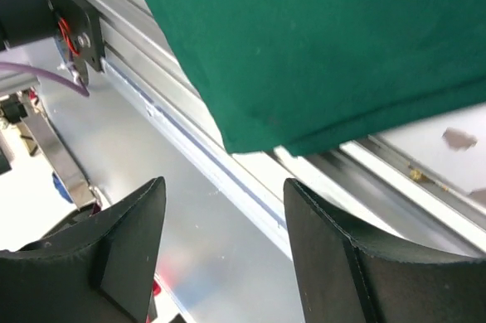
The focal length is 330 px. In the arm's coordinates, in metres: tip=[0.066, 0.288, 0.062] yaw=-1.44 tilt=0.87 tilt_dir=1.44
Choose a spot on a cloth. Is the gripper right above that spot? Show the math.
Cloth: pixel (313, 46)
Where the gripper would land: (289, 145)
Offset right in the picture ≈ 0.002 m
Offset up in the picture ≈ 0.053 m
Picture right, in the arm's axes = (cos(yaw), sin(yaw)) = (cos(-1.44), sin(-1.44)) = (0.130, -0.991)
Picture up, in the arm's axes = (-sin(yaw), cos(yaw)) = (0.991, 0.130)
Move = offset right * picture right + offset up * picture up = 0.002 * (0.130, -0.991) + 0.053 * (0.991, 0.130) = (0.053, 0.005) m
Goal = tip + move = (0.066, 0.288) + (0.053, 0.005) = (0.119, 0.293) m
Distance to move = sqrt(0.053^2 + 0.005^2) = 0.053 m
Lined up (within 0.02 m)? 0.053 >= 0.02, so no
